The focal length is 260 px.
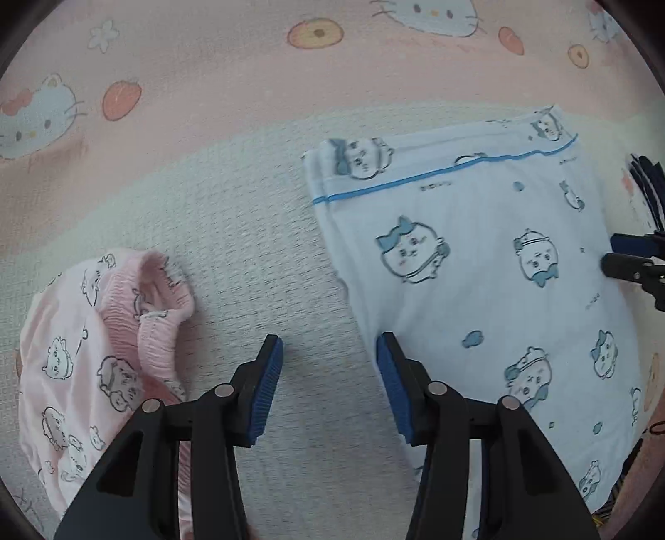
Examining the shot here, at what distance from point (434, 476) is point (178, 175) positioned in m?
0.217

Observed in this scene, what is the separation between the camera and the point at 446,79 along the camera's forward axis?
17.5 cm

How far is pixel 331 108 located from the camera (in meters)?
0.169

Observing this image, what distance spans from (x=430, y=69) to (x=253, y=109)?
179 mm

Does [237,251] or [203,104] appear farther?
[203,104]

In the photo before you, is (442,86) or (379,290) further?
(442,86)

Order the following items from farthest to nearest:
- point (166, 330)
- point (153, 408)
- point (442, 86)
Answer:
1. point (442, 86)
2. point (166, 330)
3. point (153, 408)

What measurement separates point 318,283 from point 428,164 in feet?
0.333

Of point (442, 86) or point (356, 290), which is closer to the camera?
point (356, 290)

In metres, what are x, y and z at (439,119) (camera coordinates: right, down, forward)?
(0.087, -0.120, 0.158)

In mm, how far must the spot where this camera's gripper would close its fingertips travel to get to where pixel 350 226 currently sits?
63

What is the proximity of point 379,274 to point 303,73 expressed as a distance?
0.661 ft

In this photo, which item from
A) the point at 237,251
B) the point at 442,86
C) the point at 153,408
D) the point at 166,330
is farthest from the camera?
the point at 442,86

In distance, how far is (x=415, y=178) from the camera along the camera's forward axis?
0.142 metres

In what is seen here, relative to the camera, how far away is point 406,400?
0.231 feet

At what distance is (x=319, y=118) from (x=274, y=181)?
0.215ft

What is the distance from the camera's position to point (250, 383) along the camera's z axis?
0.254 ft

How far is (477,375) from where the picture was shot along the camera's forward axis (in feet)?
0.388

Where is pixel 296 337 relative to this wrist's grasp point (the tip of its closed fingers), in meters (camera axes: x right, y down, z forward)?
(-0.015, -0.003, -0.001)

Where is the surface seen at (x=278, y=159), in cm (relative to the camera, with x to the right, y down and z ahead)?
(-3.2, -7.7, 15.6)

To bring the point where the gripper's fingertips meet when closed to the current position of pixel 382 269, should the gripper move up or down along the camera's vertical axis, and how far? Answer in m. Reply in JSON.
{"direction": "up", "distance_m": 0.038}

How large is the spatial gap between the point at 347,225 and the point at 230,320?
8.3 centimetres

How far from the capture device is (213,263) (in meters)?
0.140

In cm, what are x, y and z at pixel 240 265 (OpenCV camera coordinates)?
(-4.9, -0.6, 13.9)

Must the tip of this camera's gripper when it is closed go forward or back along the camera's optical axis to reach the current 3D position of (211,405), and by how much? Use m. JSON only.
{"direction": "back", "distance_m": 0.068}

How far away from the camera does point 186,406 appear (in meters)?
0.066

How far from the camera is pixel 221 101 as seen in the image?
0.181m
